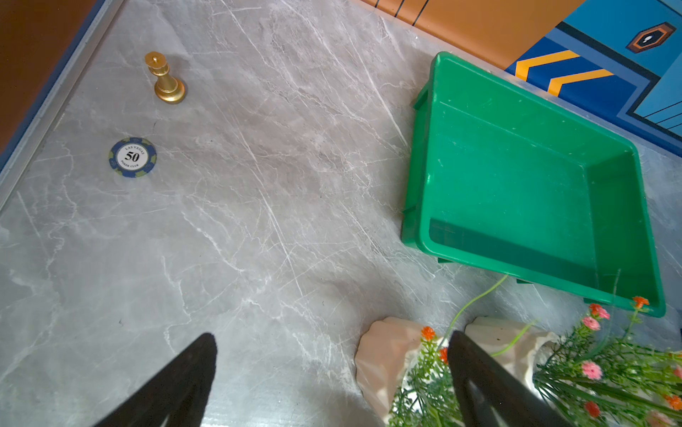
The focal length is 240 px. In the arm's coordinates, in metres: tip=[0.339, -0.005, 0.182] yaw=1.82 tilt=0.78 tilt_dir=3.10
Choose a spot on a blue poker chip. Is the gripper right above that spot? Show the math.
Blue poker chip: at (132, 157)
Where the gripper would land: (290, 305)
Error right in the image ≈ -0.164 m
Error up in the image ≈ 0.137 m
Image right, in the arm's axes = (cos(yaw), sin(yaw)) = (cos(1.82), sin(1.82)) = (-0.247, 0.969)
Image up, in the arm's axes = (-sin(yaw), cos(yaw)) = (-0.969, -0.247)
Move = error right × image right + error up × image up = -0.164 × (-0.247, 0.969) + 0.137 × (-0.969, -0.247) = (-0.092, -0.193) m
New position = tip + move = (0.339, -0.005) + (-0.092, -0.193) = (0.247, -0.198) m
Distance to move = √((-0.092)² + (-0.193)²) = 0.214 m
Lined up (within 0.02 m)? 0.214 ≥ 0.02, so no
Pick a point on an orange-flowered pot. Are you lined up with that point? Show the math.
Orange-flowered pot: at (387, 355)
Where the gripper would land: (290, 305)
Error right in the image ≈ 0.081 m
Error up in the image ≈ -0.036 m
Image right, in the arm's axes = (cos(yaw), sin(yaw)) = (cos(1.82), sin(1.82)) = (-0.247, 0.969)
Image up, in the arm's axes = (-sin(yaw), cos(yaw)) = (-0.969, -0.247)
Move = error right × image right + error up × image up = 0.081 × (-0.247, 0.969) + (-0.036) × (-0.969, -0.247) = (0.015, 0.087) m
New position = tip + move = (0.339, -0.005) + (0.015, 0.087) = (0.354, 0.082) m
Distance to move = √(0.015² + 0.087²) = 0.088 m
Lined up (within 0.02 m)? 0.088 ≥ 0.02, so no
